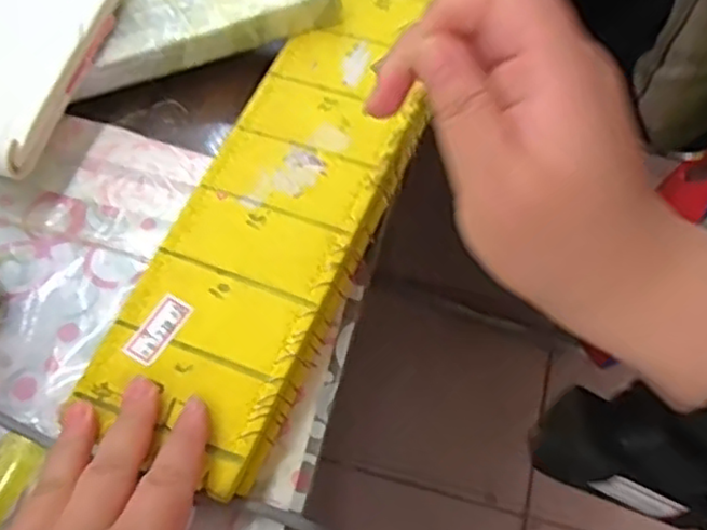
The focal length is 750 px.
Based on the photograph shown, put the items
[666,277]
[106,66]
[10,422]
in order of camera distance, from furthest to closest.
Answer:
[106,66], [10,422], [666,277]

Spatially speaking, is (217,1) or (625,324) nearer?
(625,324)

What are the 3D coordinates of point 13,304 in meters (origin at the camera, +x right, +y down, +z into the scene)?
(-0.165, 0.019, 0.351)

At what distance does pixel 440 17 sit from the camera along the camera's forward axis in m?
0.244

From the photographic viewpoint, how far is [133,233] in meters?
0.379

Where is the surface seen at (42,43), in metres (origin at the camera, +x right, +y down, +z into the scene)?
(-0.162, -0.116, 0.387)

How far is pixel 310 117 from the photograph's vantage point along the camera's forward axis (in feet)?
1.290

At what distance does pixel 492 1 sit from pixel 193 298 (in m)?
0.174

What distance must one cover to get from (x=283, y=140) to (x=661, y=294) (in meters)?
0.200

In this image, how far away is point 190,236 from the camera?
0.351 metres

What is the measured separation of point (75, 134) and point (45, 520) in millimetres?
232

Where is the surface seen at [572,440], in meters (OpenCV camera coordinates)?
(0.082, 0.067, 0.291)

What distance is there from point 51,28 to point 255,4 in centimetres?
10.8

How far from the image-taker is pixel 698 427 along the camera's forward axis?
27.6 centimetres

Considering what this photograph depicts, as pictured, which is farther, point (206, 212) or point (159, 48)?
point (159, 48)

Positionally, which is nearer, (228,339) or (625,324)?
(625,324)

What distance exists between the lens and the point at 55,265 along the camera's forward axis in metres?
0.365

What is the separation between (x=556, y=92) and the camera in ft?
0.774

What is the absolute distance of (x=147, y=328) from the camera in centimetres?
32.3

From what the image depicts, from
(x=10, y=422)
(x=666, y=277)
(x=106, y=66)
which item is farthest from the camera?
(x=106, y=66)

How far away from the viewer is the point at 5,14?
402 mm

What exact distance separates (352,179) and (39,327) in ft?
0.548

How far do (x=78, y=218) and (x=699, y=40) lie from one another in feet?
1.922
